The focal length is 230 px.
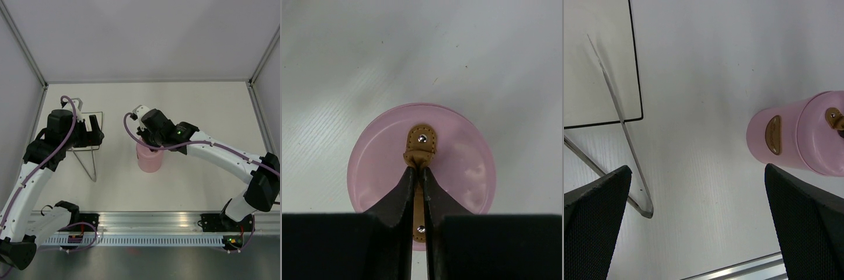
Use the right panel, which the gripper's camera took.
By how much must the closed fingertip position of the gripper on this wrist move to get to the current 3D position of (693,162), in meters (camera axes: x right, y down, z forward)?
(-0.012, 0.019, 0.239)

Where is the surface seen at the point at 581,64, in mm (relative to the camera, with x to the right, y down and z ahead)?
(-185, -114, 337)

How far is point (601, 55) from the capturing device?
0.345 metres

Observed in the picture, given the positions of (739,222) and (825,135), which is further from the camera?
(739,222)

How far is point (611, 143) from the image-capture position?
1.152ft

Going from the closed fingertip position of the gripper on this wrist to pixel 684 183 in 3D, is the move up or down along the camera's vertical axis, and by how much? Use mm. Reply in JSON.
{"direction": "down", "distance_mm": 55}

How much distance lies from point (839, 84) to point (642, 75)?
0.397 metres

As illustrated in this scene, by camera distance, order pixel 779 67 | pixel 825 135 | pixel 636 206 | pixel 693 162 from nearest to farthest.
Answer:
pixel 825 135 → pixel 636 206 → pixel 693 162 → pixel 779 67

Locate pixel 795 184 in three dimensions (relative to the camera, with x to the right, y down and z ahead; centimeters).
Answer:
(4.2, 2.1, 10.6)

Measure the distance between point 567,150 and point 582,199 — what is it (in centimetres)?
28.9

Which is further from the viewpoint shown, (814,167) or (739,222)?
(739,222)

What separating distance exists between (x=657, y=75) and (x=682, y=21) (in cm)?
10.6

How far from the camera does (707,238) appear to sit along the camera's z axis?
1.288 ft

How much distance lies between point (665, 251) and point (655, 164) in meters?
0.144

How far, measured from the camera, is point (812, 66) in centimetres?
46.2

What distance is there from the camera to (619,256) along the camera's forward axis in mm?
351

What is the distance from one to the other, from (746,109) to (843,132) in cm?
18.1

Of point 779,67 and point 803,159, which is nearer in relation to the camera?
point 803,159

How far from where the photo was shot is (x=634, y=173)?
36.0 cm

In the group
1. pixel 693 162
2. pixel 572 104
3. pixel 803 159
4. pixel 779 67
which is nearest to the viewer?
pixel 803 159

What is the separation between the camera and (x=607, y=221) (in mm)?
110

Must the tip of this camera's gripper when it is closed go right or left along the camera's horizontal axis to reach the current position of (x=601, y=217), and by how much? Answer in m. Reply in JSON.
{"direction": "left", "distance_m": 0.042}

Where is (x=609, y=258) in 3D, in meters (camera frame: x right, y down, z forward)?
(-0.048, 0.060, 0.113)

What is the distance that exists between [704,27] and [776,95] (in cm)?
18.1

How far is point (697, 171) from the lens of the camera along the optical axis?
39.0cm

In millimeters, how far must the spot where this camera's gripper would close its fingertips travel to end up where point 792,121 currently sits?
197

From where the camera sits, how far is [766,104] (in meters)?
0.430
